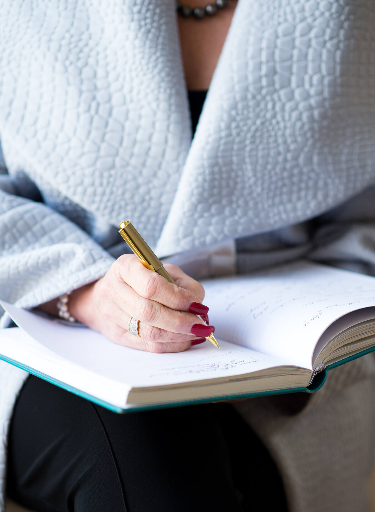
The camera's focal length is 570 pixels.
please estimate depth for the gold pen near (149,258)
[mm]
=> 470
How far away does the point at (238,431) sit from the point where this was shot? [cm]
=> 62.4
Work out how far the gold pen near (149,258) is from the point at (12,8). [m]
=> 0.370
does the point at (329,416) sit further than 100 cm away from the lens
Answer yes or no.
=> no
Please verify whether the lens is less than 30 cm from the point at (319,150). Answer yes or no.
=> no
